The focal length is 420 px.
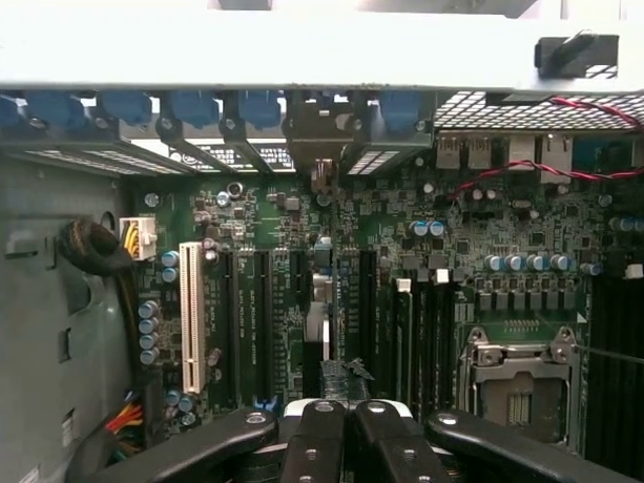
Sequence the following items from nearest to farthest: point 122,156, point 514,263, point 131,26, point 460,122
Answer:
point 131,26
point 122,156
point 460,122
point 514,263

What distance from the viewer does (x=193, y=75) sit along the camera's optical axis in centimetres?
9.2

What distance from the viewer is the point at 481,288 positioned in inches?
9.80

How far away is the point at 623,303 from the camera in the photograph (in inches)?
9.79

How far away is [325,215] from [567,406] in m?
0.192

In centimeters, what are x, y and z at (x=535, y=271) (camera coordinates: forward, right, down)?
(24.9, 13.0, 1.8)

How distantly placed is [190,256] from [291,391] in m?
0.101

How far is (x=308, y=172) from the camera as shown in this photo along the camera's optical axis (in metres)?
0.227

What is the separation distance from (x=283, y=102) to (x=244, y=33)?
0.037 metres

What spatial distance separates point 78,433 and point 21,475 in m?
0.036

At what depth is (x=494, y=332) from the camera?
250 millimetres

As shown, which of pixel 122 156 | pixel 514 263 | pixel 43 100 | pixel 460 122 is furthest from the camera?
pixel 514 263

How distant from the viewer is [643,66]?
95mm

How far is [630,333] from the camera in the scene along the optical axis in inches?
9.87

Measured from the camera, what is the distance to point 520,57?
0.308 feet

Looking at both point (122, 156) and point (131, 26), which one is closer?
point (131, 26)

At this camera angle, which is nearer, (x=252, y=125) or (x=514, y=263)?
(x=252, y=125)

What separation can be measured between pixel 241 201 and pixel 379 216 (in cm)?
8.2

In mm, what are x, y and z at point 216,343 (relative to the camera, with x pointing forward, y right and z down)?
(245, -62, 61)

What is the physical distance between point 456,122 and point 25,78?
16.8 centimetres

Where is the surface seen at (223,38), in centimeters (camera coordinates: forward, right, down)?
(9.1, -2.2, -4.5)

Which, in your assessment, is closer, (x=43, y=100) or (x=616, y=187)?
(x=43, y=100)

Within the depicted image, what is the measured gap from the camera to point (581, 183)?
0.810ft
